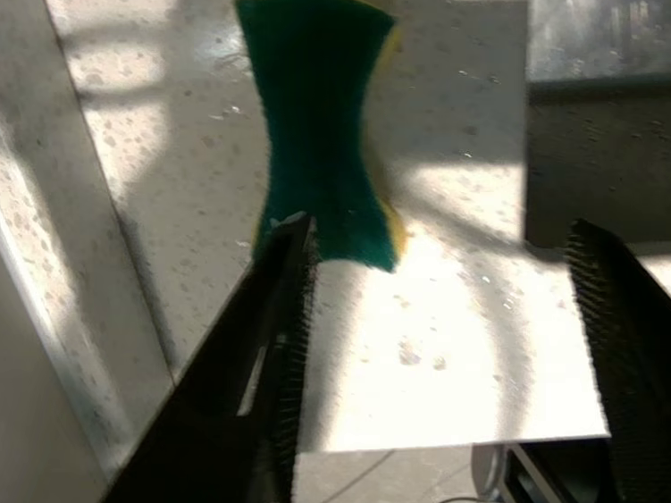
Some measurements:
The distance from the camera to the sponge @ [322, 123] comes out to 0.191 m.
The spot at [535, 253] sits 0.231 m from the camera.
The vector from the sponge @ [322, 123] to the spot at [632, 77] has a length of 0.290 m.
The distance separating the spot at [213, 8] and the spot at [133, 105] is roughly 0.046 m.
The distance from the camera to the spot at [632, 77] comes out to 0.381 m.
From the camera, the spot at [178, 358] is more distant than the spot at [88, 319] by 0.060 m.
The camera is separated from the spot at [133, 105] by 0.215 m.
